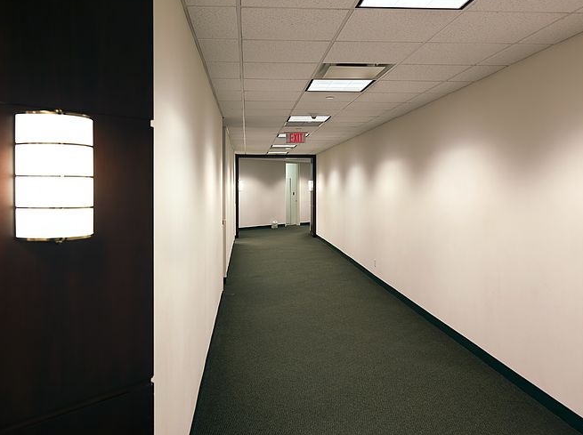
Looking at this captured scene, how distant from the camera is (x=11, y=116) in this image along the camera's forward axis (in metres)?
1.06

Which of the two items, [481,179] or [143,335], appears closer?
[143,335]

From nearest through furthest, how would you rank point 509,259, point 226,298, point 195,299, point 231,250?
point 195,299 → point 509,259 → point 226,298 → point 231,250

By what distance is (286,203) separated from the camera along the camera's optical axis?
16.7 metres

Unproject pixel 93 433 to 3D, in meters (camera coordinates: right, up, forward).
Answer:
(-0.56, -0.61, 1.24)

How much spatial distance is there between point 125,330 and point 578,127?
9.40 feet

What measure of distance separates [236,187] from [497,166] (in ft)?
29.4

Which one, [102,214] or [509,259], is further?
[509,259]

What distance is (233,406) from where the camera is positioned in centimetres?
307

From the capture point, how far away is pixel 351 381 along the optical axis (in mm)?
3517

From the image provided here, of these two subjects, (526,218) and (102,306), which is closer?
(102,306)

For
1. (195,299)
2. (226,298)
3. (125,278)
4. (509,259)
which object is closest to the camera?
(125,278)

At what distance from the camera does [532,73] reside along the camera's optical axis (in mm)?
3253

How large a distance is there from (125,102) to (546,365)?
319cm

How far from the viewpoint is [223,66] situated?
11.2 ft

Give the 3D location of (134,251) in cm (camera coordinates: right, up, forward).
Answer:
(-47, -10, 133)

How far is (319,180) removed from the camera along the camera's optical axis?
502 inches

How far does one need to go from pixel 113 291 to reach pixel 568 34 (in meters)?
2.97

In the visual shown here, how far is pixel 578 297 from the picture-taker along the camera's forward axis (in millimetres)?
2845

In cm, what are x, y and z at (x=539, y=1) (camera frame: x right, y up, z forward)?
(123, 107, 228)

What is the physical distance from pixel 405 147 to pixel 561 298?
3.25 meters

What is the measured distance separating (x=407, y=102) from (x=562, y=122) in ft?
7.18

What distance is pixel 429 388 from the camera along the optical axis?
340 centimetres
